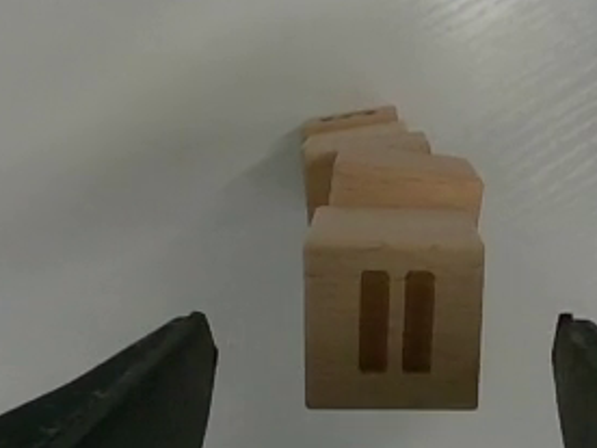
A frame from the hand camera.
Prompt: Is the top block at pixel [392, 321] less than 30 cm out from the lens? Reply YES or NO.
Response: YES

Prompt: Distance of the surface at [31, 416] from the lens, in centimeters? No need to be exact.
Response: Estimated at 10 cm.

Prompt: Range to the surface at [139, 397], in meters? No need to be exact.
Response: Close to 0.11 m.

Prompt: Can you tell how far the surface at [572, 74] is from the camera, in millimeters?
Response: Estimated at 269 mm.

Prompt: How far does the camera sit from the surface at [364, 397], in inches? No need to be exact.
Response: Its depth is about 6 in.

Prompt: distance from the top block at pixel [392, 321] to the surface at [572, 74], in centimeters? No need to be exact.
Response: approx 17 cm

